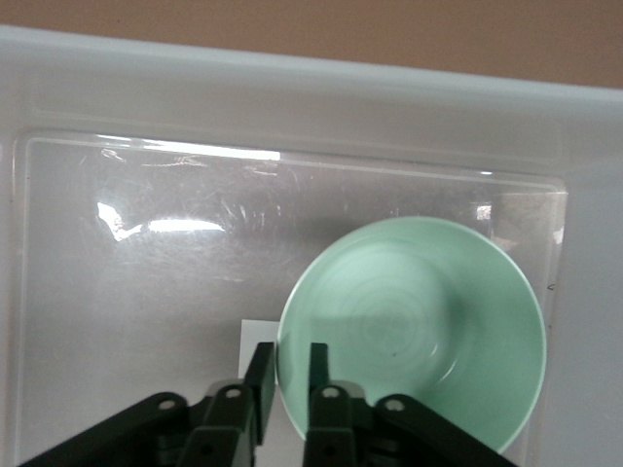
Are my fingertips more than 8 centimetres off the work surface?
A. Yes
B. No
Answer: B
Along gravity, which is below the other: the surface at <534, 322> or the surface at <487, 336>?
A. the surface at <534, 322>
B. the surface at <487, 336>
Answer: B
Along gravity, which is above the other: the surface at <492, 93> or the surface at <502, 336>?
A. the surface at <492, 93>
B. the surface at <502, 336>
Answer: A
